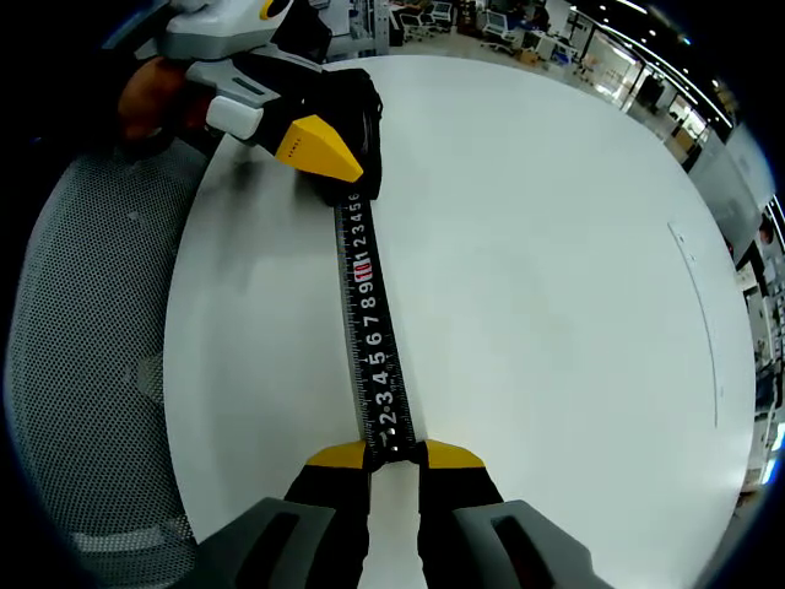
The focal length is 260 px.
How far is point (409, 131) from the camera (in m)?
0.203
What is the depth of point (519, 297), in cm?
15.2
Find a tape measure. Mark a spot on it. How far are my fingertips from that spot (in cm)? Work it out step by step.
Where the fingertips would meet: at (402, 430), depth ≈ 12.5 cm
Tape measure: at (380, 389), depth ≈ 11.5 cm
Forward = object depth - fingertip depth = 11.5 - 12.5 = -1.0 cm
Right of the fingertips ≈ -1.1 cm
Down from the fingertips ≈ -2.6 cm
Straight-line distance = sqrt(forward^2 + right^2 + down^2) = sqrt((-1.0)^2 + (-1.1)^2 + (-2.6)^2) = 3.0 cm
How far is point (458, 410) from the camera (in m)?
0.132
